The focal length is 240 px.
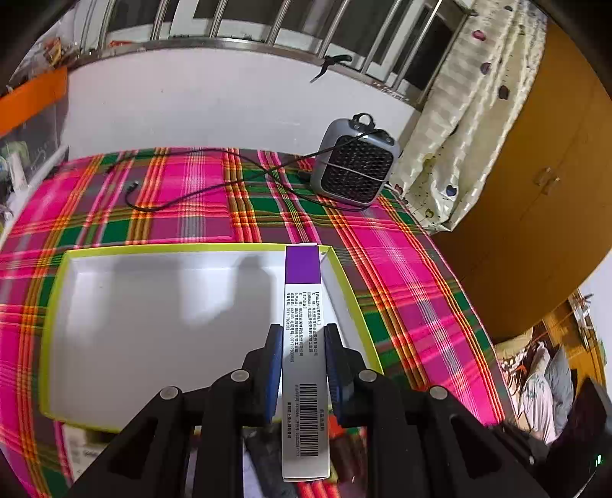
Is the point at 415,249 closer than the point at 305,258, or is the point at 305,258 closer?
the point at 305,258

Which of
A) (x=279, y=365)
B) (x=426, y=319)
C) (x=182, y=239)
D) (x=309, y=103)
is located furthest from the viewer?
(x=309, y=103)

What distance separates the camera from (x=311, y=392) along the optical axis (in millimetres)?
96

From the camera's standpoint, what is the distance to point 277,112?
20.18 inches

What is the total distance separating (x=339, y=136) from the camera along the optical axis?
0.939 feet

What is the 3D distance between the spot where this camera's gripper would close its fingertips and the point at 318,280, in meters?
0.030

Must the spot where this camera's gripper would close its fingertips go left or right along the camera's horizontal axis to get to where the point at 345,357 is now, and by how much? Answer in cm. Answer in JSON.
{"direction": "right", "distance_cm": 1.8}

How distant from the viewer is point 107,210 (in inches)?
8.59

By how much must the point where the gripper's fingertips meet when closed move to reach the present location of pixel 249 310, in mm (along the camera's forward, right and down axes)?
(75, -48, 2)

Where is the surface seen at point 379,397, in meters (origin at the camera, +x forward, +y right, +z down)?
(0.065, 0.025, 0.042)

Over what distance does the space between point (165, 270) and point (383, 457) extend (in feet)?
0.736

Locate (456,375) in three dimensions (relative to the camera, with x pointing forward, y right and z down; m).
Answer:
(0.230, 0.196, 0.136)

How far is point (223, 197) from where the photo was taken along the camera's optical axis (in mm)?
296

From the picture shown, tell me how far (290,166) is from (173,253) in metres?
0.293

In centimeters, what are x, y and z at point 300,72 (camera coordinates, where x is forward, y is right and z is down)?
(43.8, -0.8, -49.5)

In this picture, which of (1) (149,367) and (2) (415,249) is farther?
(2) (415,249)

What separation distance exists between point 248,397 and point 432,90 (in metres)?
0.898

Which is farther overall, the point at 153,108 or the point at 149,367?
the point at 153,108

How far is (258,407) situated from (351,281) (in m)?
0.217

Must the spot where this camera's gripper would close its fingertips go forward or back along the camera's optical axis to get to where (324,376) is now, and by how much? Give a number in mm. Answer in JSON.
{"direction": "back", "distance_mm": 31}

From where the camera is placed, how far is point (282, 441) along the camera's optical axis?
0.082 meters

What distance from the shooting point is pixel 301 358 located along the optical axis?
0.105 metres

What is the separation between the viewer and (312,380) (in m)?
0.099

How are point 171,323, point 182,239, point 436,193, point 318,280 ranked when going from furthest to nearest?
1. point 436,193
2. point 182,239
3. point 171,323
4. point 318,280

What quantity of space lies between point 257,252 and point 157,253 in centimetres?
9.7

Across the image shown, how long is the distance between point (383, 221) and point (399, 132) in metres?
0.538

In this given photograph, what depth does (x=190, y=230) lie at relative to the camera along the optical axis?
0.243 m
